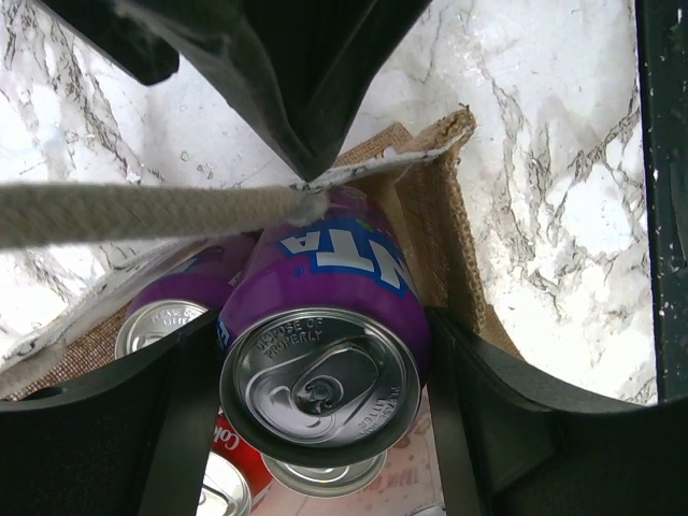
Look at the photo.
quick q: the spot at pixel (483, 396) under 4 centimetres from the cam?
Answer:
no
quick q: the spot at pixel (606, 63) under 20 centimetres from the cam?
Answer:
no
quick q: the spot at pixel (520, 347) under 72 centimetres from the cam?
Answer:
yes
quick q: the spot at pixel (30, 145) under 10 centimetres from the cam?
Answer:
no
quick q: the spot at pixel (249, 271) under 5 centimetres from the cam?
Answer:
no
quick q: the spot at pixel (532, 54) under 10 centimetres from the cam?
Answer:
no
